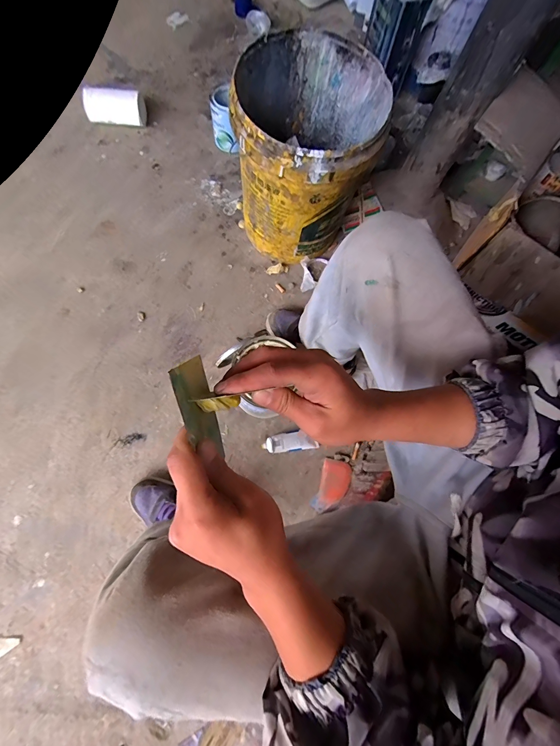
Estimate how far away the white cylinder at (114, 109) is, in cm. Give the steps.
Edge pixels: (82, 104), (146, 109)
Real size ~ 19.5 cm
Apparent size = sqrt((146 - 82)**2 + (109 - 104)**2) = 64 px
Focal length ~ 320 px
Depth = focal length * real size / apparent size = 320 * 19.5 / 64 = 97.5 cm
